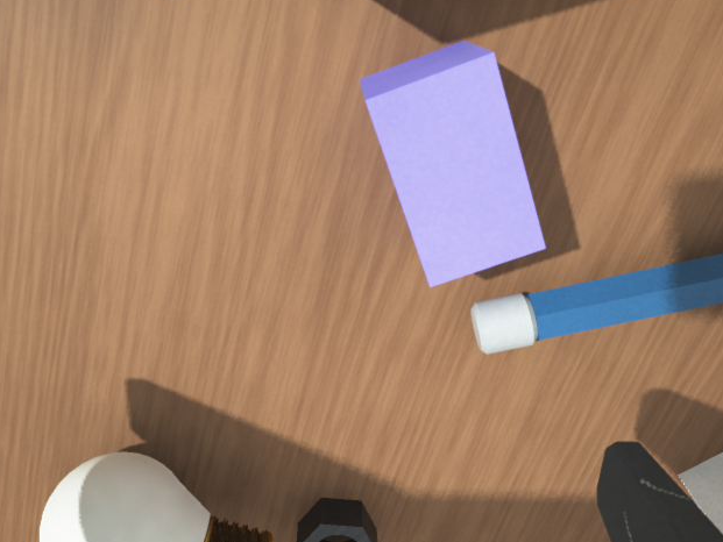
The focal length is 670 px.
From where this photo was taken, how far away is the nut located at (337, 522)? About 0.145 m.
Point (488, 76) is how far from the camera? About 0.094 m.
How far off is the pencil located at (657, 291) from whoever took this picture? About 0.124 m.
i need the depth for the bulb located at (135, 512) About 0.124 m.
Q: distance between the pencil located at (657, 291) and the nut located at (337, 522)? About 0.082 m.
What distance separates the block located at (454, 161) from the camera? About 0.099 m.
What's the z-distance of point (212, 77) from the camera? About 0.115 m.
